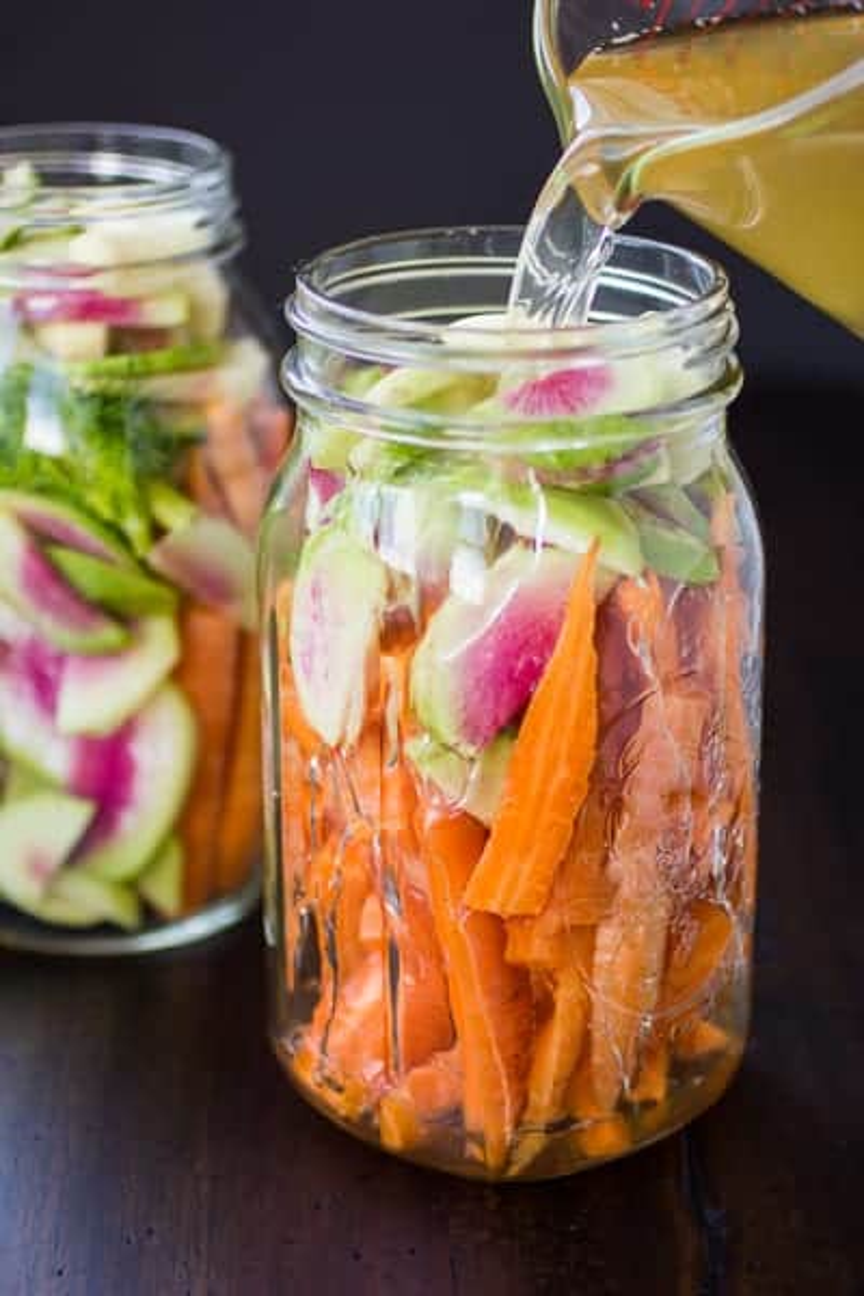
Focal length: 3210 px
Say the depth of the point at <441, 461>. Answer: About 62.3 centimetres.
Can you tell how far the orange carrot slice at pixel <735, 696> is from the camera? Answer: About 64.5 centimetres.
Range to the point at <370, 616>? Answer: About 62.5 centimetres.
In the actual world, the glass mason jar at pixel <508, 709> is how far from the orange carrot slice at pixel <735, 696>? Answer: About 5.7 centimetres.
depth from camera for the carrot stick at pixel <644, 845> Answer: About 62.6 centimetres.
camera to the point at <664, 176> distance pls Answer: About 60.6 centimetres.
